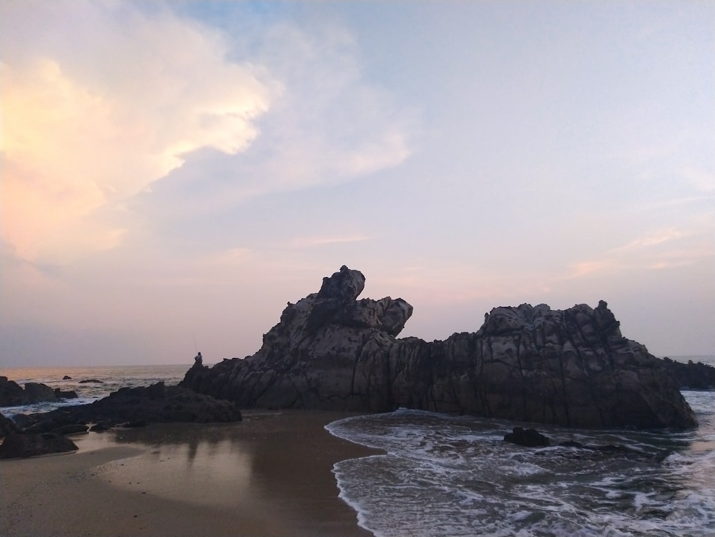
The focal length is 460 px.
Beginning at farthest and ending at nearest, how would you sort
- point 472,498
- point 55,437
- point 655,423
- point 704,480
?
point 655,423
point 55,437
point 704,480
point 472,498

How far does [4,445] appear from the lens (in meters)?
17.5

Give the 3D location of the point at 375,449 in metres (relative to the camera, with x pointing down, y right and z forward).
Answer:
(7.30, 0.74, 18.73)

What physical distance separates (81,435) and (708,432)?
31628 mm

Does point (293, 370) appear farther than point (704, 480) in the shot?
Yes

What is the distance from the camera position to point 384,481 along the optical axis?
44.8 feet

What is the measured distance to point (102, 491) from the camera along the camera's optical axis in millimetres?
12523

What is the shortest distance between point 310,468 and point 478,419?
14.7m

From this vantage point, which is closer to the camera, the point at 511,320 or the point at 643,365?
the point at 643,365

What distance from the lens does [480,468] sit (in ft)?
51.2

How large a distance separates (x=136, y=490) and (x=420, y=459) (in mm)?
9361

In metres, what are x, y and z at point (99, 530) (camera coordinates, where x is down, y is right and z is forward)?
(5.39, -5.32, 9.56)

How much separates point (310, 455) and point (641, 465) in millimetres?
11749

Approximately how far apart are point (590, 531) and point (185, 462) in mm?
12770

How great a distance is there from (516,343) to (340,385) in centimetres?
1248

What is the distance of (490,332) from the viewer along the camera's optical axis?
30.7 meters

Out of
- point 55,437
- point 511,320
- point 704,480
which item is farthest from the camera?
point 511,320

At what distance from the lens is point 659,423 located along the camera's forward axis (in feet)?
80.5

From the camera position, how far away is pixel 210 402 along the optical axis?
28922mm

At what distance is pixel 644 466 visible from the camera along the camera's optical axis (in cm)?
1617

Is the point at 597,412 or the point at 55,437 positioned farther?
the point at 597,412

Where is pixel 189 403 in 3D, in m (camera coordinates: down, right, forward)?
(8.50, -10.63, 29.22)

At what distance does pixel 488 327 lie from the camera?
31.0m
